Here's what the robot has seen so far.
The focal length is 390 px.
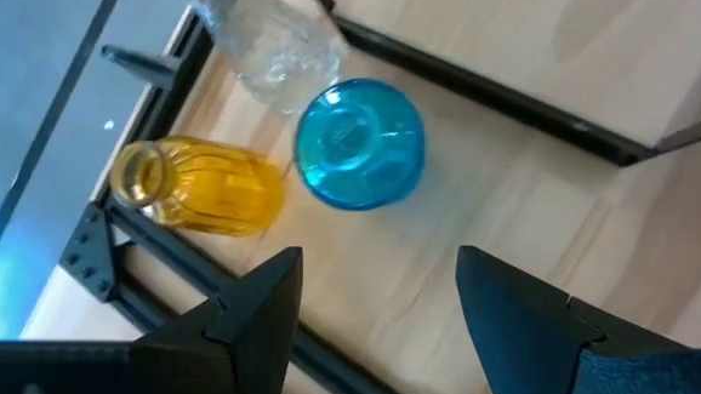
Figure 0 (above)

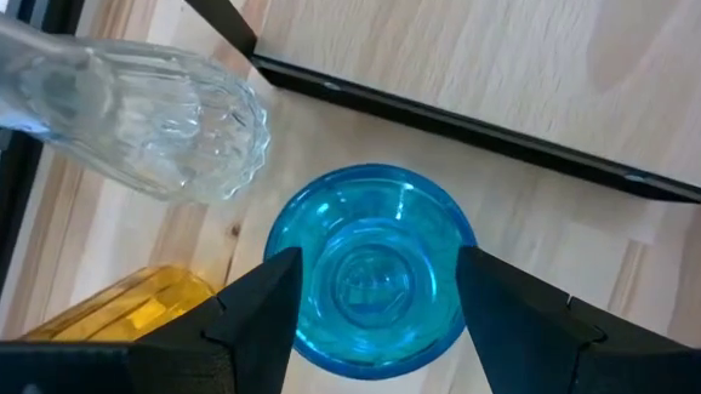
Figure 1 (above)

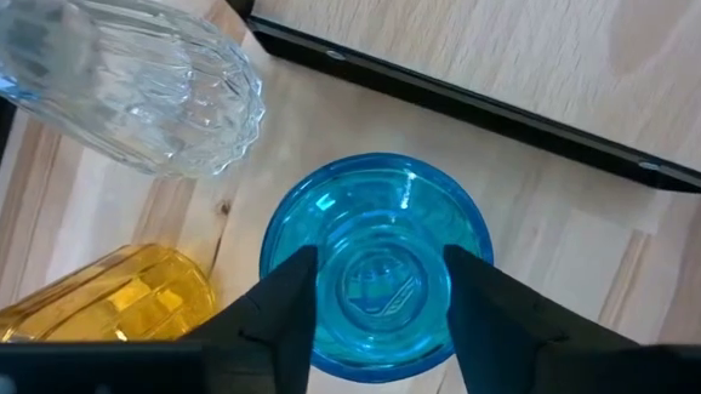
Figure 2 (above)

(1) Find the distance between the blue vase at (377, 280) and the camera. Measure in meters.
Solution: 0.104 metres
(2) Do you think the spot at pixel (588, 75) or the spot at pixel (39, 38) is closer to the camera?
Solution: The spot at pixel (39, 38)
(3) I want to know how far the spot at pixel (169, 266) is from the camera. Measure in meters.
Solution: 0.178 metres
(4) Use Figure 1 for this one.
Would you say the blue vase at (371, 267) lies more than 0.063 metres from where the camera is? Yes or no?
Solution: Yes
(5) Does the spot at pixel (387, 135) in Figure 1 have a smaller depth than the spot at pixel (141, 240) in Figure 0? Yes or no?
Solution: Yes
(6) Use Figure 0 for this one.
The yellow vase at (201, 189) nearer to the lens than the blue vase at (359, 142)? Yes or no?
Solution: No
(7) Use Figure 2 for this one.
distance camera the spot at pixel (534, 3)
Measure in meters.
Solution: 0.140 metres
